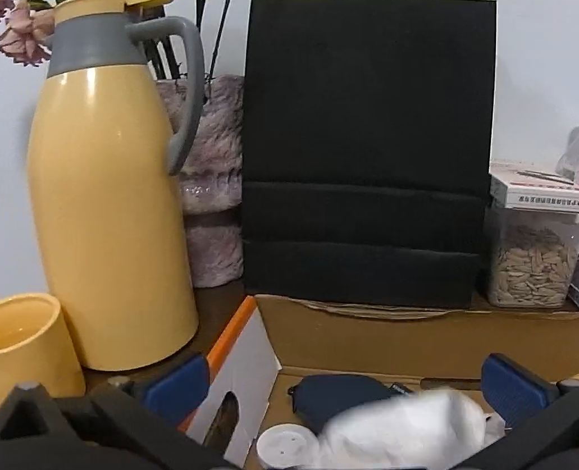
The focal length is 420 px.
| camera depth of point (531, 182) | 0.35 m |
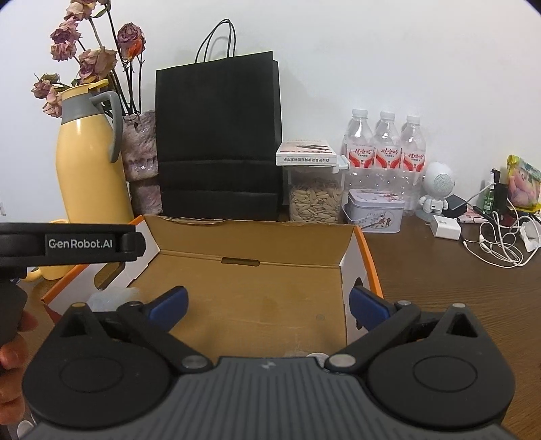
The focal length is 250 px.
| camera depth of point (472, 230) | 0.44 m |
